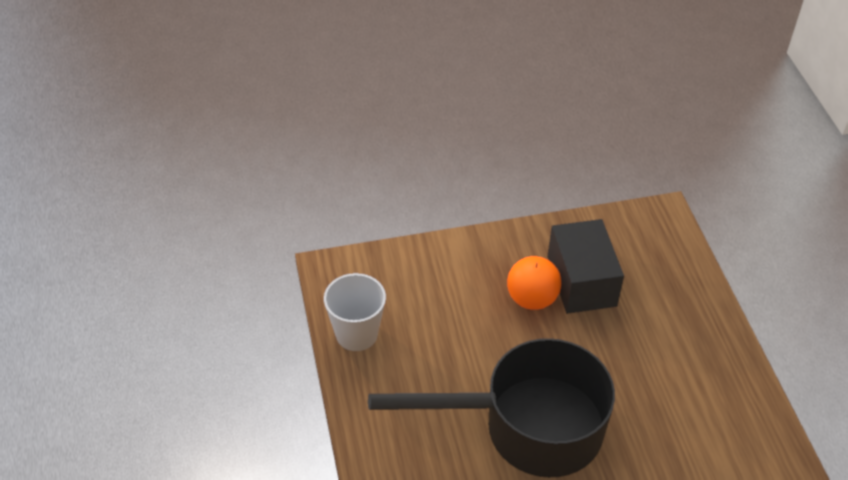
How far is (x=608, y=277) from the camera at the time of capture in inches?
66.44

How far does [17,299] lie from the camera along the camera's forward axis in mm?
2564

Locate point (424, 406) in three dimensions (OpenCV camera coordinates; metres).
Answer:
(0.001, 0.222, 1.502)

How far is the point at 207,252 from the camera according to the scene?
8.734 feet

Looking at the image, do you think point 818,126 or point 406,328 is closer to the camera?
point 406,328

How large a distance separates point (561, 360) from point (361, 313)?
1.034 feet

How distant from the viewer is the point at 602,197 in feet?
9.164

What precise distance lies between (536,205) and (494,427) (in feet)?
4.210

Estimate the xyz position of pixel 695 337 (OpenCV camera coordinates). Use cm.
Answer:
(41.2, 14.8, 171.1)

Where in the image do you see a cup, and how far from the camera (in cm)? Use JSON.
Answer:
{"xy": [355, 305], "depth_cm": 170.7}

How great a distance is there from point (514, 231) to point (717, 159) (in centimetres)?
121.4

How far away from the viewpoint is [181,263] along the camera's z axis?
2.639m

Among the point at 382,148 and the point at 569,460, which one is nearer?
the point at 569,460

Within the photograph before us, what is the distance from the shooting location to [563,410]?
161.8 cm

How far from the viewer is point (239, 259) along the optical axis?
2.649 m

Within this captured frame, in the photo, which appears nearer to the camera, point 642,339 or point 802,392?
point 642,339

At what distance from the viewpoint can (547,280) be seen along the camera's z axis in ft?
5.553

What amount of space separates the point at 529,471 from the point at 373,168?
142.2 cm

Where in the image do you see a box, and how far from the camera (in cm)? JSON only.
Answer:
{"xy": [585, 266], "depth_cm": 170.1}
